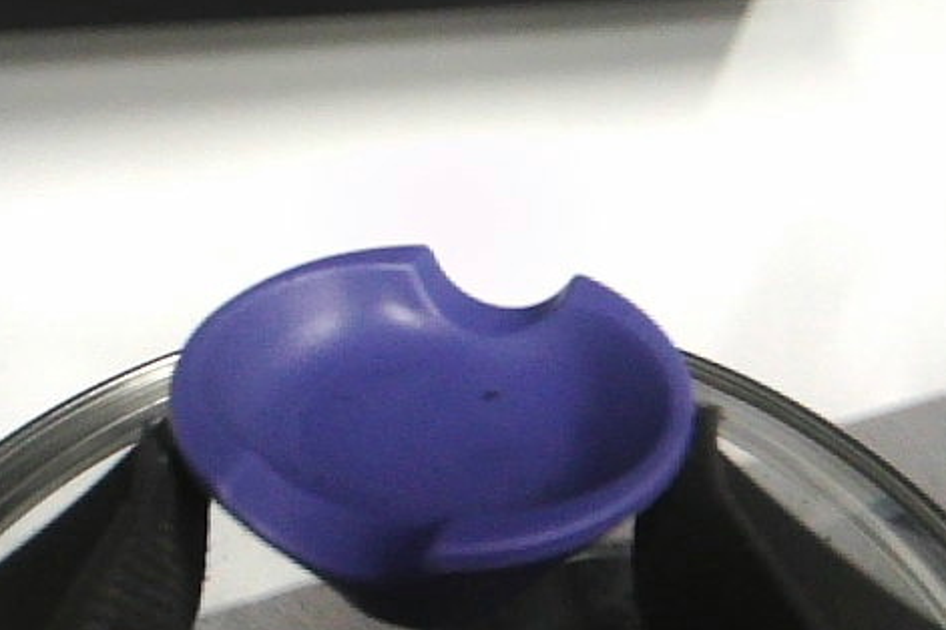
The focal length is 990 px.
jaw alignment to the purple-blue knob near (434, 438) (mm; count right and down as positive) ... 1, -5
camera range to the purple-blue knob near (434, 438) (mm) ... 117
